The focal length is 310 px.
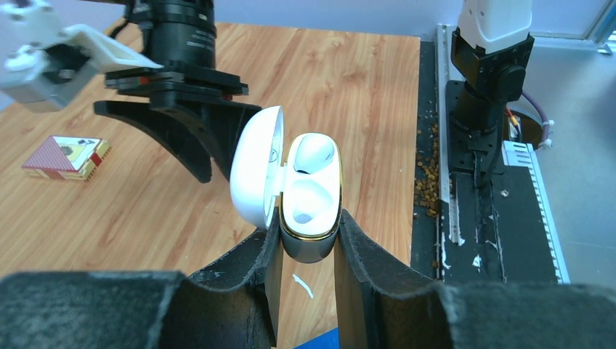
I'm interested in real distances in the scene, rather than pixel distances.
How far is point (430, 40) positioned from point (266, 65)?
36.6 cm

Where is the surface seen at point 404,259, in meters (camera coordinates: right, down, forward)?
(0.101, 0.092, 0.349)

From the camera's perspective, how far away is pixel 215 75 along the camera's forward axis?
0.244m

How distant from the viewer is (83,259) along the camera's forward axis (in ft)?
1.196

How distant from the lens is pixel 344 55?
61.0cm

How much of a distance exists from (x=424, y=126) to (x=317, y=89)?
0.632ft

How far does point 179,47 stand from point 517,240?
1.293 ft

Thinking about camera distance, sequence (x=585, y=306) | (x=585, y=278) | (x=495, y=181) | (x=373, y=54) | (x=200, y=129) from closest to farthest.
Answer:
(x=585, y=306) → (x=200, y=129) → (x=585, y=278) → (x=495, y=181) → (x=373, y=54)

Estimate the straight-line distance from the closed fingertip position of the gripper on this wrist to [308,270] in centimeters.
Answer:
21.5

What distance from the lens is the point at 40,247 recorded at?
37.7cm

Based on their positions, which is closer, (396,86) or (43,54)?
(43,54)

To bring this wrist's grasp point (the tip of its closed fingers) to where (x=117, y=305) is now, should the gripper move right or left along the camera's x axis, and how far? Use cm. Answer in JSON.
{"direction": "left", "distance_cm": 1.9}

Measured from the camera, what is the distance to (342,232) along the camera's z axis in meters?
0.112

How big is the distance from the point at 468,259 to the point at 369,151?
190mm

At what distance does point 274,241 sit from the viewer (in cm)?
10.3

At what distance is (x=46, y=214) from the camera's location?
40.7 cm

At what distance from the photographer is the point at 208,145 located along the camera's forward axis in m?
0.261

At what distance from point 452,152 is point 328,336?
297mm

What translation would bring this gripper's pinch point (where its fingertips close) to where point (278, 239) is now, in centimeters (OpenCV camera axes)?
(-1.1, 0.4, -4.1)

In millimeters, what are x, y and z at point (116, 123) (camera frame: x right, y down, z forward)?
(-324, -88, 511)

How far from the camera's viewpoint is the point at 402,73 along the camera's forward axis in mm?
569

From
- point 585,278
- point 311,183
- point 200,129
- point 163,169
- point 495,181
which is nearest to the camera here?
point 311,183

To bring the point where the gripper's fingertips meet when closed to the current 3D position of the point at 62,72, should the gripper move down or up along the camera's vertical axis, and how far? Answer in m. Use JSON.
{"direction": "up", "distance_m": 0.078}

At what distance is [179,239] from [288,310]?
0.159 meters

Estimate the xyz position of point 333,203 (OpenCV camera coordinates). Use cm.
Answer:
(0.7, 0.9, 11.2)

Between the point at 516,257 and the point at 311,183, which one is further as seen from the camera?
the point at 516,257

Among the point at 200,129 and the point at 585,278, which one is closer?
the point at 200,129
